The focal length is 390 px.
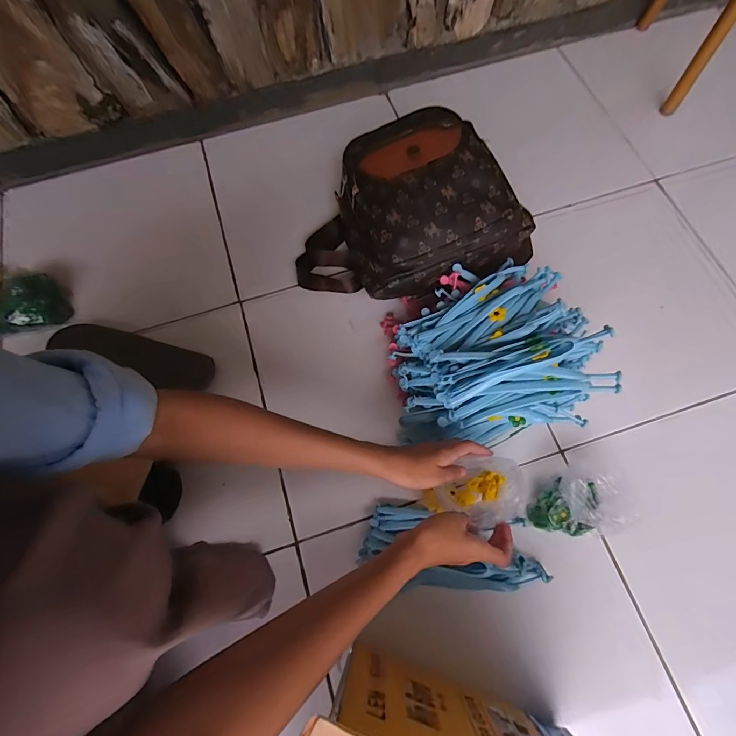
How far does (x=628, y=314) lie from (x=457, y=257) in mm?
322

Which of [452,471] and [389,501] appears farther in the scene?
[389,501]

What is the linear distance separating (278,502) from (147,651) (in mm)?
353

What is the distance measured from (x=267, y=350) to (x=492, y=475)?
0.398 m

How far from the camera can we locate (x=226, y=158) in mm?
804

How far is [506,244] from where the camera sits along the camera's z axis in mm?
573

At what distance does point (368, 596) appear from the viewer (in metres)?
0.338

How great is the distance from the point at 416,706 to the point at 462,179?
23.96 inches

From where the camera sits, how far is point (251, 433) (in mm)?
349

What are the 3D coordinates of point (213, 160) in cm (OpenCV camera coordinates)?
(-31.3, -42.3, 80.1)

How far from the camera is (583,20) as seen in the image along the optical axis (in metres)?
0.811

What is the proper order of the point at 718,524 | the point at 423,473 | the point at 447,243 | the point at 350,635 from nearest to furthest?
1. the point at 350,635
2. the point at 423,473
3. the point at 447,243
4. the point at 718,524

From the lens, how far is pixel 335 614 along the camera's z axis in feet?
1.062

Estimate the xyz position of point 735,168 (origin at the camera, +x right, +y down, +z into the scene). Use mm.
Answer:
(676, -368, 724)

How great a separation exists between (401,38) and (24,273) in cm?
79.3

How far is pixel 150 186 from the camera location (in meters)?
0.825

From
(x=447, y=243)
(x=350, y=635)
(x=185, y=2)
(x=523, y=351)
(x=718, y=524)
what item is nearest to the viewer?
(x=350, y=635)

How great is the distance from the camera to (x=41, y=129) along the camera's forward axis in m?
0.693

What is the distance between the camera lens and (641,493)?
0.775 metres

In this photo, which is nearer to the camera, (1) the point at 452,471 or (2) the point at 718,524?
(1) the point at 452,471

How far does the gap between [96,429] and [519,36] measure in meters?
1.027

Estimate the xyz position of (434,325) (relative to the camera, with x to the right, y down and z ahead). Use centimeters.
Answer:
(9.1, -5.7, 53.6)

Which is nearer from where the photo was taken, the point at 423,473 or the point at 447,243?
the point at 423,473
